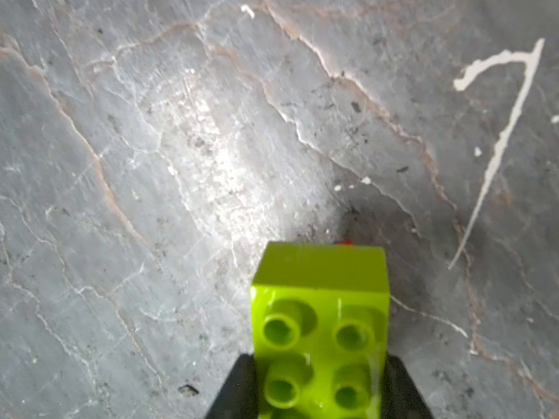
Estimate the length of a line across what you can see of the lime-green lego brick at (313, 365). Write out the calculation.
True span ≈ 3.0 cm
Edges: (257, 365), (383, 365)
Span in the image = 383 - 257 = 126 px
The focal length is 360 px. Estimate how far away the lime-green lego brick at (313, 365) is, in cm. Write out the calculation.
Distance from the camera = focal length · true span / span in the image = 360 · 3.0 / 126 = 8.6 cm
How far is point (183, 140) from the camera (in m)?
0.126
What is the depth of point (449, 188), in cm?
11.3
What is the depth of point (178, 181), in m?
0.130
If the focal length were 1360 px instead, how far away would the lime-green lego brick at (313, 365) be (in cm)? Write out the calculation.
Distance from the camera = focal length · true span / span in the image = 1360 · 3.0 / 126 = 32.4 cm
